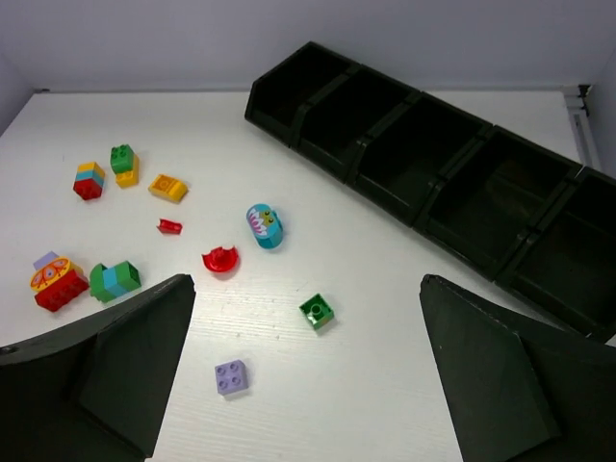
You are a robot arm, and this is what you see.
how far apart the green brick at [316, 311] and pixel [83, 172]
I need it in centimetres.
47.8
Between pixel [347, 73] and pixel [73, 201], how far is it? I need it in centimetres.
52.3
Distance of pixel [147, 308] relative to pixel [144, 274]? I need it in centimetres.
49.2
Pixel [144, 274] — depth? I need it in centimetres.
56.1
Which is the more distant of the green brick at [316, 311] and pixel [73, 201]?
pixel [73, 201]
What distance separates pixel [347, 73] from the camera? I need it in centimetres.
61.9
